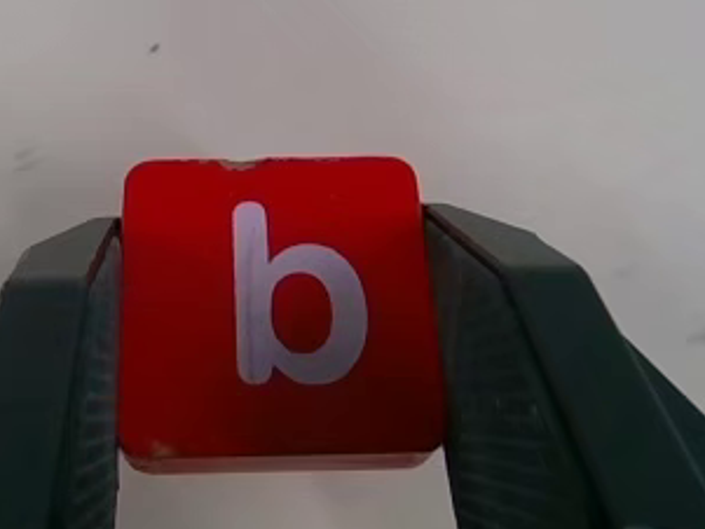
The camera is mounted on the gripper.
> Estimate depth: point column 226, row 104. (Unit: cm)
13.5 cm
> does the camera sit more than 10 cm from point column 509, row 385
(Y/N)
N
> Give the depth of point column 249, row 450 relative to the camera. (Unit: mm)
89 mm
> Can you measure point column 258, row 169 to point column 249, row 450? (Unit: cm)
3.0 cm
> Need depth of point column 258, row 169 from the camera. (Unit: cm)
10.0 cm
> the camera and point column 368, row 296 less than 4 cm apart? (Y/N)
N
